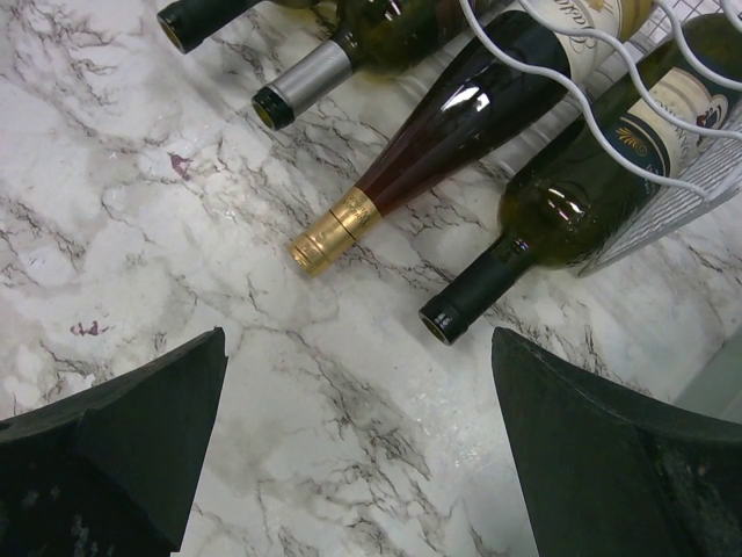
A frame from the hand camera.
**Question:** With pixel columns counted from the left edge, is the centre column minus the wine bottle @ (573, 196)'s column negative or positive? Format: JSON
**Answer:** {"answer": "negative"}

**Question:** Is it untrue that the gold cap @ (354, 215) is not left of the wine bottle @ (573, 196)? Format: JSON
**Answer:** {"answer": "yes"}

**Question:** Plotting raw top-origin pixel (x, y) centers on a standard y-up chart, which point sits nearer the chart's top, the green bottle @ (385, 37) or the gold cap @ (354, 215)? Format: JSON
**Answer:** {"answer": "the gold cap"}

